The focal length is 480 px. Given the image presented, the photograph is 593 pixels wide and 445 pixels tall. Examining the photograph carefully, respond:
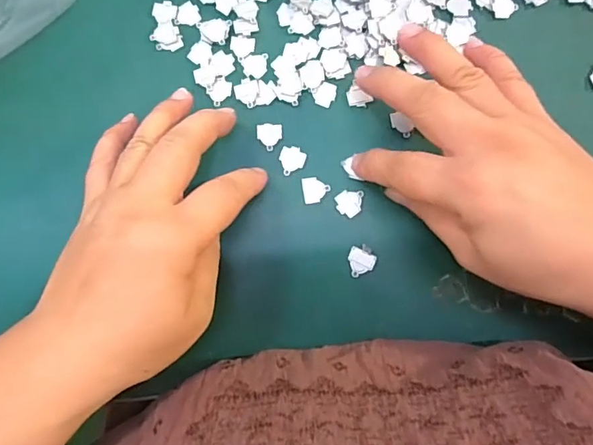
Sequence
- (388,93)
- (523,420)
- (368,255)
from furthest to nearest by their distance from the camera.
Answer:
(368,255) > (388,93) > (523,420)

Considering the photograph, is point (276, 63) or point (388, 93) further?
point (276, 63)

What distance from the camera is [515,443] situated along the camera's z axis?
18.1 cm

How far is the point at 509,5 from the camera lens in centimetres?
27.8

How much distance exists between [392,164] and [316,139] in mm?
53

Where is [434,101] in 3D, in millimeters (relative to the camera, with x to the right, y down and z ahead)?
(63, -56, 219)

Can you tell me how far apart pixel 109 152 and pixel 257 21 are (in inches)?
4.58

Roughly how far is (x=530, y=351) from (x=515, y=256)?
0.154ft

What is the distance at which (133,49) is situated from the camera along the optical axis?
0.894 feet

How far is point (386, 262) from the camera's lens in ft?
0.890

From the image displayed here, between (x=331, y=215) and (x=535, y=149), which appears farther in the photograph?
(x=331, y=215)

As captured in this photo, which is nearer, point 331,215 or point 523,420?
point 523,420

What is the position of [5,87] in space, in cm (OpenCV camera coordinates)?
(-17.1, -7.9, 26.6)

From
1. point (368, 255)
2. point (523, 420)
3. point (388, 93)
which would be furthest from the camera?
point (368, 255)

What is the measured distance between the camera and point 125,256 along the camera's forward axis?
0.200 meters

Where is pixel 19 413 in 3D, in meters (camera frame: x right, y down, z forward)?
(-0.111, 0.075, 0.200)

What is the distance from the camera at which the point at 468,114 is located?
0.710 feet

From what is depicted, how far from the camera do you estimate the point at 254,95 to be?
0.888 feet

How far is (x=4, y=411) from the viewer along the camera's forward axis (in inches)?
7.92

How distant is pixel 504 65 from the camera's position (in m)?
0.238

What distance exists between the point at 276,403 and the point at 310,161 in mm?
126

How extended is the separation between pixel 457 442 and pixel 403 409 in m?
0.024
